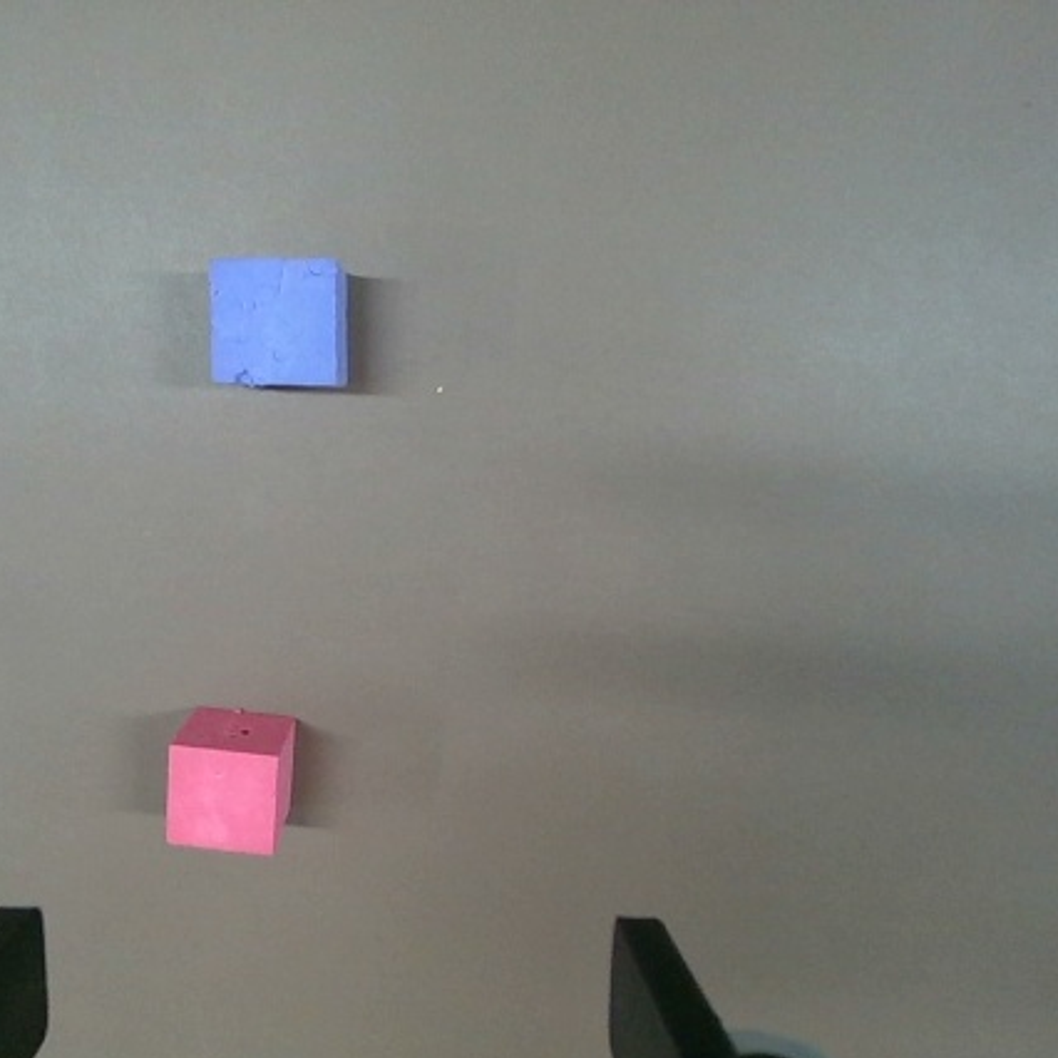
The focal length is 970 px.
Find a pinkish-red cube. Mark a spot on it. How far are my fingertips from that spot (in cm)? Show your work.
Where the fingertips would meet: at (329, 970), depth ≈ 16.4 cm
Pinkish-red cube: at (229, 778), depth ≈ 51.8 cm
Forward = object depth - fingertip depth = 51.8 - 16.4 = 35.4 cm
Right of the fingertips ≈ -7.6 cm
Down from the fingertips ≈ 3.0 cm
Straight-line distance = √(forward² + right² + down²) = √(35.4² + (-7.6)² + 3.0²) = 36.3 cm
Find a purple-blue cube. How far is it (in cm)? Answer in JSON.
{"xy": [274, 324], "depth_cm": 46.2}
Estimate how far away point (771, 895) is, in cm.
58.1
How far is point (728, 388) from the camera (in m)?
0.51
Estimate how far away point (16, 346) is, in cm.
52.8
